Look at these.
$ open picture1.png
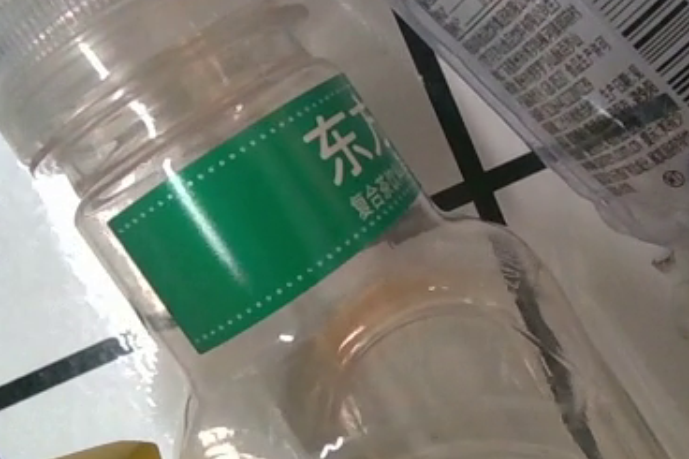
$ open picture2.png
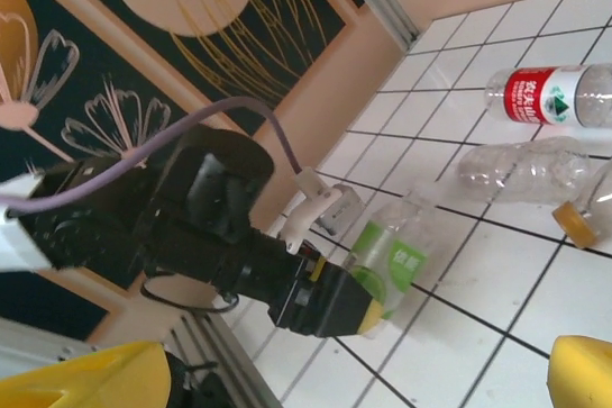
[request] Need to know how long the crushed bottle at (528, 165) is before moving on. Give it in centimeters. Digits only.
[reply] 14.2
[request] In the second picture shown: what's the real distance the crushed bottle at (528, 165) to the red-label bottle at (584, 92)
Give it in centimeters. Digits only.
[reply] 9.4
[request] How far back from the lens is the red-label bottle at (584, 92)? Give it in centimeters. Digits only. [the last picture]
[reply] 43.0
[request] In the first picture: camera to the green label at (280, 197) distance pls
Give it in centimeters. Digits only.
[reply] 8.2
